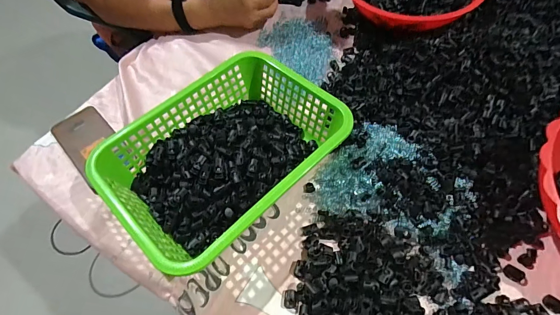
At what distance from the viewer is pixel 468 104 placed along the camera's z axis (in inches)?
19.29

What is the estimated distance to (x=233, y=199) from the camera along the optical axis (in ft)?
1.34

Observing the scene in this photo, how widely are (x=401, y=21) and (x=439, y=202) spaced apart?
32.8 centimetres

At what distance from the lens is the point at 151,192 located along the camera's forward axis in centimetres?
44.3

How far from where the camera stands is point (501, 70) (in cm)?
48.7

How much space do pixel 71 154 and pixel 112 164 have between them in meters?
0.13

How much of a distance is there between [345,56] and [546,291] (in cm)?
45.0

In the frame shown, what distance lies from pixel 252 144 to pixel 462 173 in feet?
0.92

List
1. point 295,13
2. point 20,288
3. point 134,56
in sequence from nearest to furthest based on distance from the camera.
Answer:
point 134,56
point 295,13
point 20,288

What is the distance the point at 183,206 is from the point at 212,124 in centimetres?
12.7

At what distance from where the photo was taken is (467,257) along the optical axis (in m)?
0.38

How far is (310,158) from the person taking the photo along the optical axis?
39.7cm

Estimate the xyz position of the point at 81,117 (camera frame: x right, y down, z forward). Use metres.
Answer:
(-0.329, -0.067, 0.540)

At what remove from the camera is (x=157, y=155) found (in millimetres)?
448

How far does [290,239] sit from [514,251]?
0.883 ft

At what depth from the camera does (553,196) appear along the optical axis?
343 millimetres

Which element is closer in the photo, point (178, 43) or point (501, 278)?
point (501, 278)

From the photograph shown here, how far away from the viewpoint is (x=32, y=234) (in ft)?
2.58

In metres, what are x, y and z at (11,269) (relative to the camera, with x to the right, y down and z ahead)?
(-0.648, 0.270, 0.789)

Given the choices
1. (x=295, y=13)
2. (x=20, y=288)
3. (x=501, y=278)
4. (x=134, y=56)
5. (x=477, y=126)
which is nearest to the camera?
(x=501, y=278)

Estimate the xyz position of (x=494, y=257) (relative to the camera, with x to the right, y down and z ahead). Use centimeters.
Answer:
(25.1, 11.8, 38.3)

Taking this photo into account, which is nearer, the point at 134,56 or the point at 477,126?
the point at 477,126

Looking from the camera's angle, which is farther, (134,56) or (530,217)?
(134,56)
